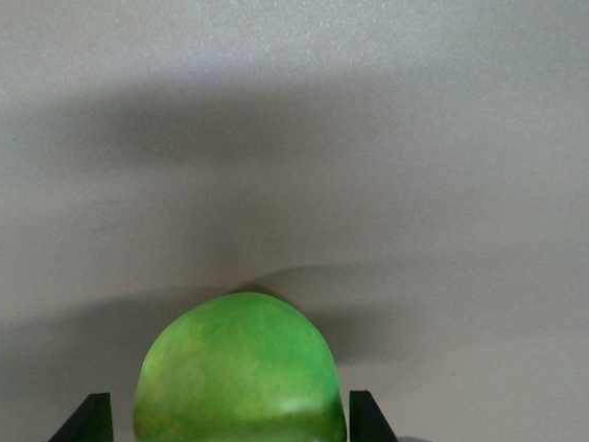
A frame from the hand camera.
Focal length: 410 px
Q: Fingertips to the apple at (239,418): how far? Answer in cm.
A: 4.0 centimeters.
